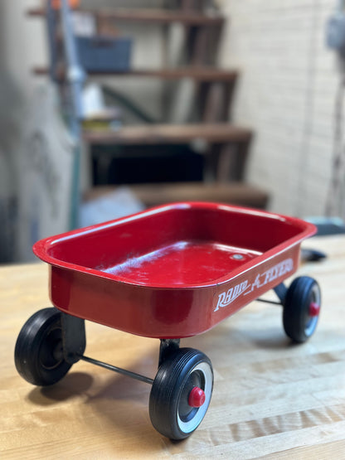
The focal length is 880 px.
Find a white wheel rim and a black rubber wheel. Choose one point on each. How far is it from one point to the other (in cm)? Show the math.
White wheel rim: pixel (207, 399), depth ~ 86.2 cm
Black rubber wheel: pixel (179, 393), depth ~ 80.7 cm
Difference in the image plane ~ 3.2 cm
Depth difference = 86.2 - 80.7 = 5.5 cm
Distance = sqrt(difference in the image plane**2 + depth difference**2) = sqrt(3.2**2 + 5.5**2) = 6.4 cm
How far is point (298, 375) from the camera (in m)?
0.97
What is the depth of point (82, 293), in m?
0.84
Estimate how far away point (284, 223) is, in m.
1.06
